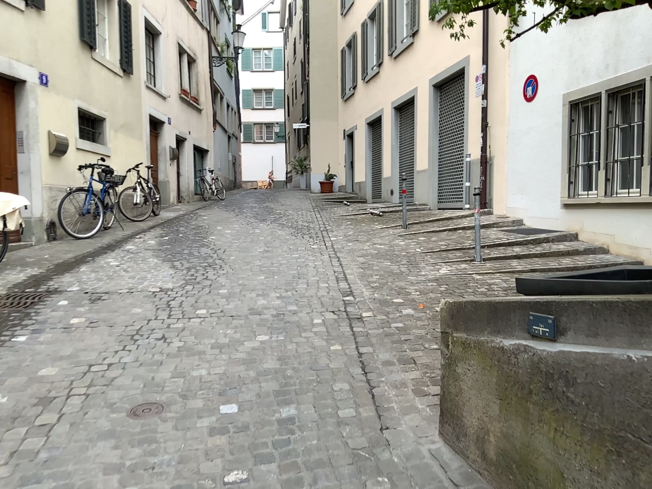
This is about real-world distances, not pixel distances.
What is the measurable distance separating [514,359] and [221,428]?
4.51ft

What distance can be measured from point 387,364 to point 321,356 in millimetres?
419

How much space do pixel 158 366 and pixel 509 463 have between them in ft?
6.87

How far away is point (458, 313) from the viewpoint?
7.49 feet

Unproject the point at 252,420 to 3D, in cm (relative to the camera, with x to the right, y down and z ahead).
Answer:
(-33, 84, 260)

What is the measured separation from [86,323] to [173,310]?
0.64 m

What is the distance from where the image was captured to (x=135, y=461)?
2.29 meters

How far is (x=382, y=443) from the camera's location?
2367 mm

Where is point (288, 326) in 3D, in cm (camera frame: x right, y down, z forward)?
(-24, 59, 395)

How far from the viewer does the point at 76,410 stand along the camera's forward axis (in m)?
2.74

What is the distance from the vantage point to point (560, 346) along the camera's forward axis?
1.67m

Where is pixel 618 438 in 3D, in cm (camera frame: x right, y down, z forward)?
(86, 56, 156)

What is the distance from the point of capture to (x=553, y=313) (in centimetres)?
183

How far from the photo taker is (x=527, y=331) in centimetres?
184

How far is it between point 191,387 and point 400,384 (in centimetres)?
114

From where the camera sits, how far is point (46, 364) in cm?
331

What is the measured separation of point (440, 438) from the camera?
2.38 metres
